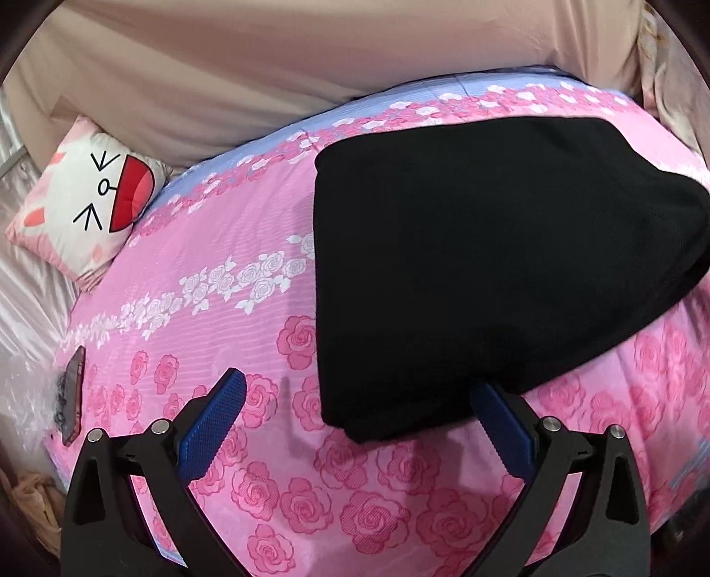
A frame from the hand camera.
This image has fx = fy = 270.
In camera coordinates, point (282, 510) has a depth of 110 millimeters.
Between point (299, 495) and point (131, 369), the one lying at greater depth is point (131, 369).
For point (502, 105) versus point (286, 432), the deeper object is point (502, 105).
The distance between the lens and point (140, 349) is 222 millimeters.
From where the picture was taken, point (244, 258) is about 249 millimeters away.
